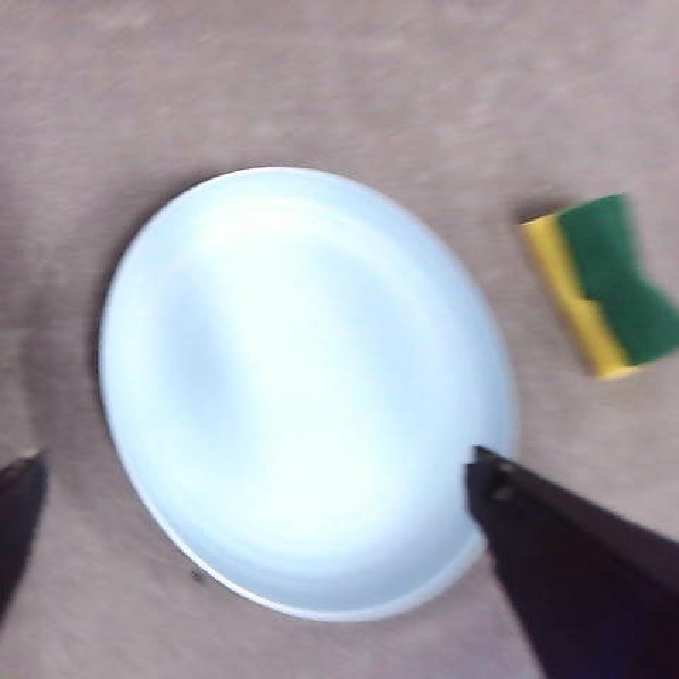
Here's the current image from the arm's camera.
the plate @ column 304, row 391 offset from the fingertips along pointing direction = 162 mm
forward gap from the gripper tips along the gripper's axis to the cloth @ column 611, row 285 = 239 mm
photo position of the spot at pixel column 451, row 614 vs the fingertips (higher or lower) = lower
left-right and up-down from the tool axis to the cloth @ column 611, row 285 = right by 199 mm, then down by 27 mm
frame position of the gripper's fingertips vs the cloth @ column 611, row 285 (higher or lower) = lower
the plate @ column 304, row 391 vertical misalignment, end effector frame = down by 58 mm
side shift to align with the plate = right by 22 mm
